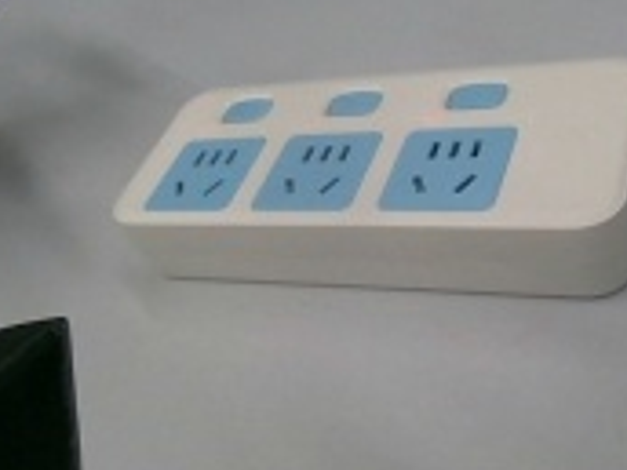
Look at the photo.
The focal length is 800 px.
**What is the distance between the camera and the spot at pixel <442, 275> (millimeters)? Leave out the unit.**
221

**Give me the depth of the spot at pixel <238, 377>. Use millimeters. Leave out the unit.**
237

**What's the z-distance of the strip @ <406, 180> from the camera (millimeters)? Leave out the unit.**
225

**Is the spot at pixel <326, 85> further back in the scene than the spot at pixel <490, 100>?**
Yes.

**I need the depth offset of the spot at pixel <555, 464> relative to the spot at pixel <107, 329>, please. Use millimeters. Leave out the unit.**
-97

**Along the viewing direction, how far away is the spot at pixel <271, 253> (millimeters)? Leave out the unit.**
245

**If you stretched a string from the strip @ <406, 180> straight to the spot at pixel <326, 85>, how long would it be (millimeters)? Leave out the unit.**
67

